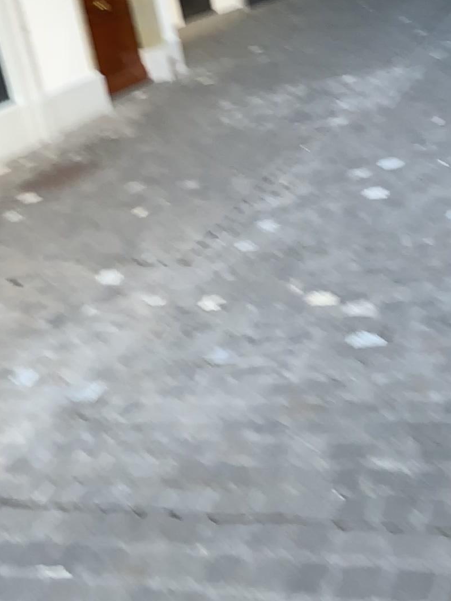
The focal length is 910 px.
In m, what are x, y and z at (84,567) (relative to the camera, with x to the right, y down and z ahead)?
(-0.32, 0.61, 2.16)

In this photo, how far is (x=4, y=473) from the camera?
8.70 ft

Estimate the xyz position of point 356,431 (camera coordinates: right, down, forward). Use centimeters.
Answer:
(34, 34, 240)

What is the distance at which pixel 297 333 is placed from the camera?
3057mm

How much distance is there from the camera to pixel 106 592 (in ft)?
6.73

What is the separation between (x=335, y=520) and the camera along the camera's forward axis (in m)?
2.09

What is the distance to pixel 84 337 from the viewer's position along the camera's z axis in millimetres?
3451

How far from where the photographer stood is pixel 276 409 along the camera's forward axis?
8.56 ft

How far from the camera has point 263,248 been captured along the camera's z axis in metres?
3.93

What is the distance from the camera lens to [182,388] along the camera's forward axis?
288cm

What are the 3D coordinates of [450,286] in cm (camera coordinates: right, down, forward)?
(77, -5, 311)

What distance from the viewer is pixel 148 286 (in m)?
3.82
